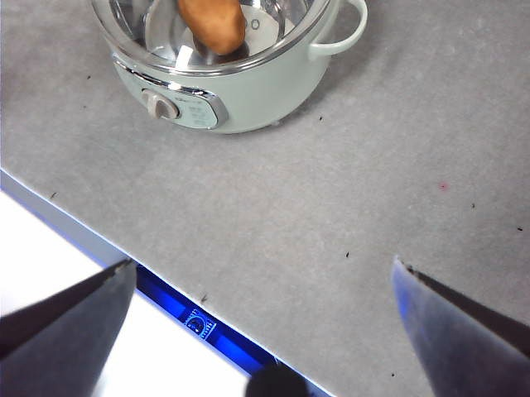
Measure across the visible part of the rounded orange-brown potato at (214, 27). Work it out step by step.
Physical size ≈ 5.6 cm
Opposite edges: (190, 27), (244, 27)
Apparent size = 244 − 190 = 54 px
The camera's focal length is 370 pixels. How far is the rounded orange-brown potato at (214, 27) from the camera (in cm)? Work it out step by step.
Depth = focal length × physical size / apparent size = 370 × 5.6 / 54 = 38.4 cm
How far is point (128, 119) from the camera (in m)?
0.465
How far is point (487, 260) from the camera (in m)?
0.400
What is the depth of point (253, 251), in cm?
41.6
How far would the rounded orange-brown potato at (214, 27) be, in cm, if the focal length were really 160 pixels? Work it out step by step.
Depth = focal length × physical size / apparent size = 160 × 5.6 / 54 = 16.6 cm
